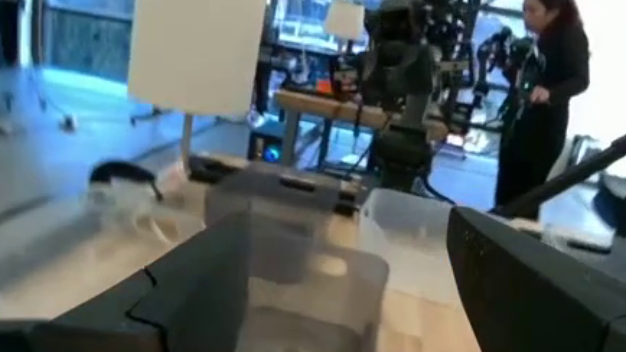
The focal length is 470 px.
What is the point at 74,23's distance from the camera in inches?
167.57

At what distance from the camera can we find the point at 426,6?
1.899 feet

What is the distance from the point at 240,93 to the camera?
58.3cm

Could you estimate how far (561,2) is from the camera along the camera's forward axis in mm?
2144

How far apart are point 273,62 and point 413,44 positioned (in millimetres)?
3342

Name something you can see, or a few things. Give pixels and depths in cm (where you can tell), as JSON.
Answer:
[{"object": "central grey basket", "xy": [302, 274], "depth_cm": 49.2}, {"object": "person", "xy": [547, 74]}]

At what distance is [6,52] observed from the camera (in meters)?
3.85

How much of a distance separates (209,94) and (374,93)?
19.6 centimetres

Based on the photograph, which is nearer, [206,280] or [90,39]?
[206,280]

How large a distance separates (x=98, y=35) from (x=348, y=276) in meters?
4.54

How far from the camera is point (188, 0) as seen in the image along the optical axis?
0.52m

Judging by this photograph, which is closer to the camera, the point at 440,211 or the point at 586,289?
the point at 586,289

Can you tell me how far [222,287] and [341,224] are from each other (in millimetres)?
681

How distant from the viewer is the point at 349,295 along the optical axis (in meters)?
0.48

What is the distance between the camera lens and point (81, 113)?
13.025 ft

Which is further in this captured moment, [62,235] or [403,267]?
[403,267]

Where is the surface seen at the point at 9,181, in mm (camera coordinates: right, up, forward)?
(-1694, -28, 2563)

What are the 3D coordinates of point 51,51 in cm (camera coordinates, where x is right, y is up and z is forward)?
(-250.7, 119.2, 433.7)
